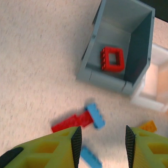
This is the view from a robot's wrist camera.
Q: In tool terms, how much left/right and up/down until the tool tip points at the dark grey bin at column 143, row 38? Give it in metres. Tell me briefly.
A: 0.108m right and 0.013m up, roughly.
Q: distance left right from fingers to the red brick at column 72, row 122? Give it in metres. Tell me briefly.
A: Around 0.074m left.
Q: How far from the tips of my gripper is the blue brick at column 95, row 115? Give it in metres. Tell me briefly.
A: Looks like 0.245m.
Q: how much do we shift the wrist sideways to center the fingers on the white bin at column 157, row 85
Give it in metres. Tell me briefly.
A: Estimate: 0.180m right.
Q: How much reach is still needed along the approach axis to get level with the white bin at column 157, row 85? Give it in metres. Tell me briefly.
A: It's 0.344m.
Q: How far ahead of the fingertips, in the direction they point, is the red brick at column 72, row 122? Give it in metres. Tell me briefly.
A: Approx. 0.174m.
